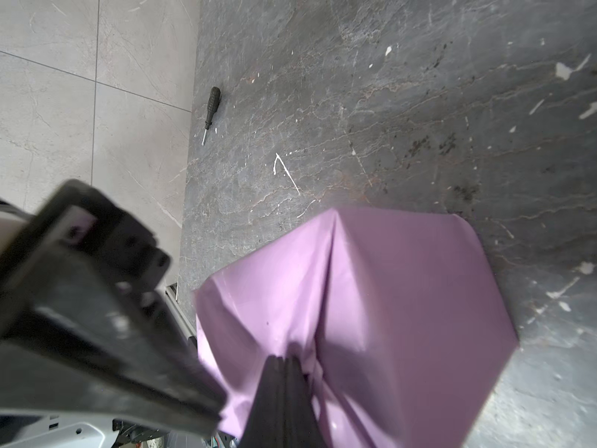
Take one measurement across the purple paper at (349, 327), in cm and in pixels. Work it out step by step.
Real size ≈ 16.7 cm
Endpoints: (197, 327), (512, 327)
Size in the image = 512 - 197 = 315 px
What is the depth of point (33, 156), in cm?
49.1
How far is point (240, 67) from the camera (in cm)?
39.7
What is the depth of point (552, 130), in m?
0.132
